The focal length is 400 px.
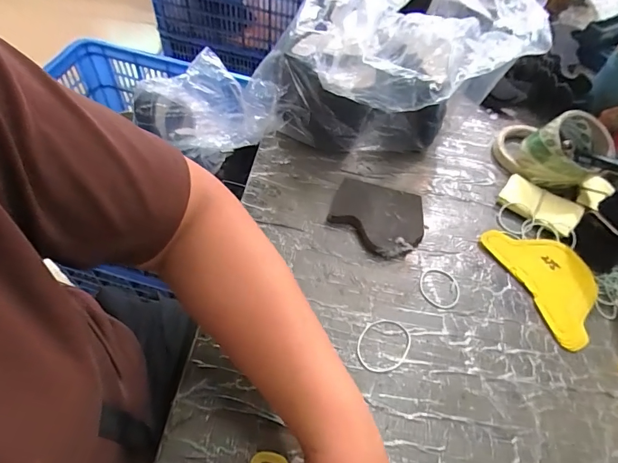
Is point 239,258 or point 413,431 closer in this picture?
point 239,258

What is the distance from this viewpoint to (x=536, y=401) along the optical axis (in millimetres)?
386

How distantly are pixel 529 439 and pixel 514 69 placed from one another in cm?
53.5

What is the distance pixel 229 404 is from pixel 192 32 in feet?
4.531

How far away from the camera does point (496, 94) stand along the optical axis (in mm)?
607

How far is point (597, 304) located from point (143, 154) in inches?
19.09

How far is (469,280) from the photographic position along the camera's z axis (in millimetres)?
455

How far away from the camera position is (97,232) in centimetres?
25.1

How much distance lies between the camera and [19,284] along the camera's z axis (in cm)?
20.7

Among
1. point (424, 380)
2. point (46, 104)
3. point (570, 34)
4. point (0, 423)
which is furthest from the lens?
point (570, 34)

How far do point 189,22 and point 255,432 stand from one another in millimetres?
1405

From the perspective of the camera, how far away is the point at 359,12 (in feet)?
1.588

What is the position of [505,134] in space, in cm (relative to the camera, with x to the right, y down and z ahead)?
(27.9, -13.8, 57.3)

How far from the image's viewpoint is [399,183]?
528mm

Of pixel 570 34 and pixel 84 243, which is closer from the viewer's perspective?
pixel 84 243

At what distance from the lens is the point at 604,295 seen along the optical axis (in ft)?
1.491

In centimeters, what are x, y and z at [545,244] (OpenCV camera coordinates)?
(28.2, 1.6, 48.3)

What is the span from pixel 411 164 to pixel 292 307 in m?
0.330

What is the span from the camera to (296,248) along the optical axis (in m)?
0.456

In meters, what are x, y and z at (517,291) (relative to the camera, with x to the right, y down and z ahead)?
(0.234, 0.068, 0.454)

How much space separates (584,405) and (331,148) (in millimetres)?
393

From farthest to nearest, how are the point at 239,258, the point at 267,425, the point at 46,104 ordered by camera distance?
the point at 267,425, the point at 239,258, the point at 46,104

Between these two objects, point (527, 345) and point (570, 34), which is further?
point (570, 34)
